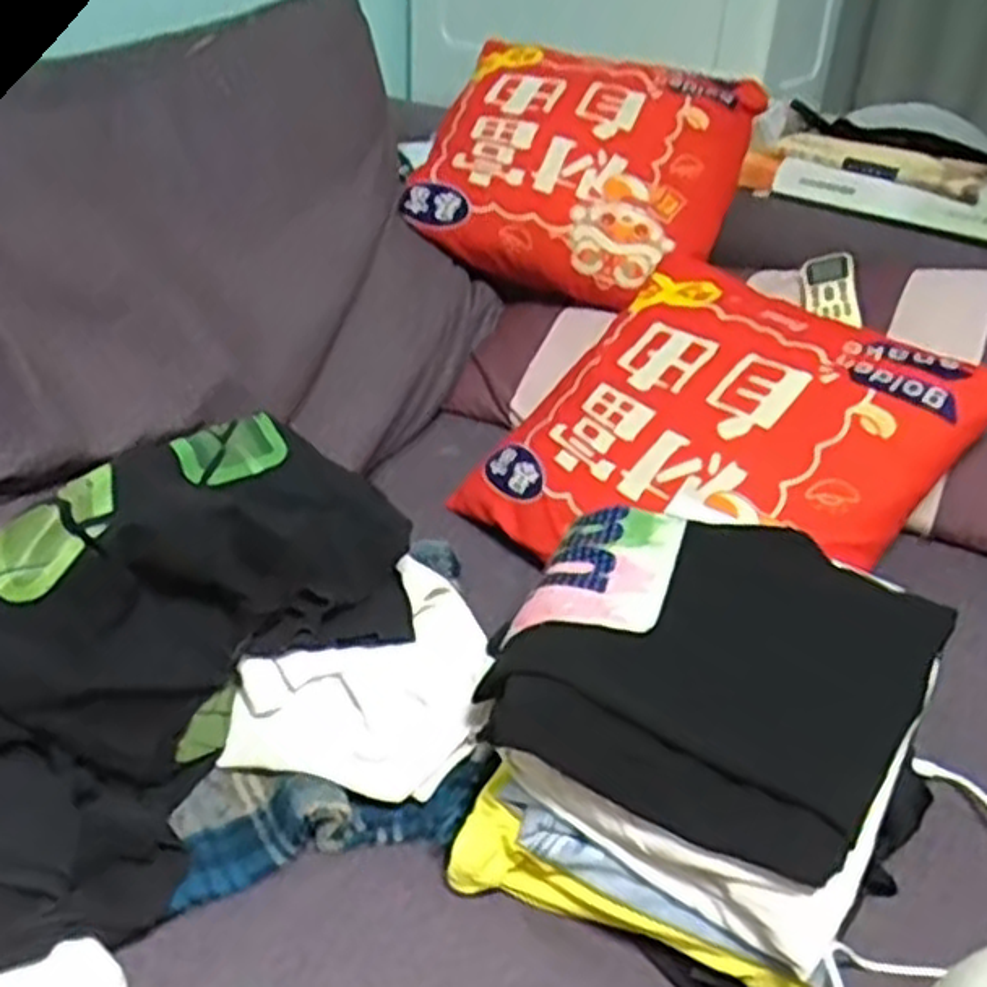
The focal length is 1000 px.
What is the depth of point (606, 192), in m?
1.05
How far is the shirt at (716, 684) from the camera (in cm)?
63.0
